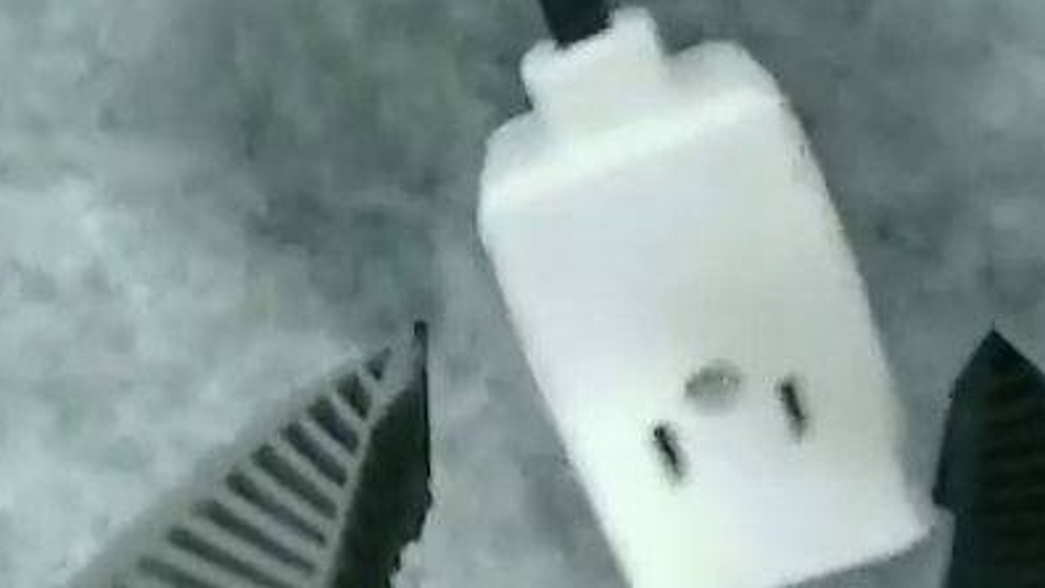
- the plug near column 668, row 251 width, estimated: 0.03 metres.
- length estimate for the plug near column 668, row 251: 0.06 metres.
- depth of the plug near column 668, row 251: 0.10 metres.
